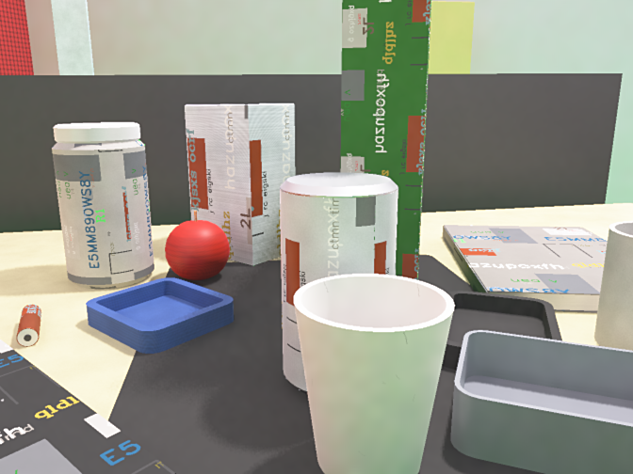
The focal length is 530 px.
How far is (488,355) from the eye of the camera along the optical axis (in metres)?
0.32

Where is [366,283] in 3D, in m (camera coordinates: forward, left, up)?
(0.264, -0.025, -0.023)

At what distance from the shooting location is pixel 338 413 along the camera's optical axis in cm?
21.9

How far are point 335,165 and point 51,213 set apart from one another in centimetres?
43.3

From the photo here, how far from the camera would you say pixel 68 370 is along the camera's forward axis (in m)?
0.33

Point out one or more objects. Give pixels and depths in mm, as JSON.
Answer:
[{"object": "jar", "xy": [104, 203], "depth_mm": 456}, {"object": "battery", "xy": [29, 325], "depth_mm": 364}, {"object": "book", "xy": [531, 262], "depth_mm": 504}, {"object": "tray", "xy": [158, 310], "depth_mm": 420}]

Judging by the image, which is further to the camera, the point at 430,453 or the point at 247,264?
the point at 247,264

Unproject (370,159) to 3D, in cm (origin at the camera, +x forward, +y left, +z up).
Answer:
(36.5, -3.7, 5.3)

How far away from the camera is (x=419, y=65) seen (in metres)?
0.34

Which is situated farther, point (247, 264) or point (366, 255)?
point (247, 264)

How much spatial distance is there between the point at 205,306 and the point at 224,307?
0.04 metres

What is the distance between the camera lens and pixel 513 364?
315 mm

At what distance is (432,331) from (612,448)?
9.9cm

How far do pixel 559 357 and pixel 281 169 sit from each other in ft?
1.10

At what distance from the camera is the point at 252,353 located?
14.03 inches

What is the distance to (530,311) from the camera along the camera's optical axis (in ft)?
1.35

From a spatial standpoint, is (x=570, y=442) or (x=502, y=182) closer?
(x=570, y=442)

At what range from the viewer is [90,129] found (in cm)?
44.2
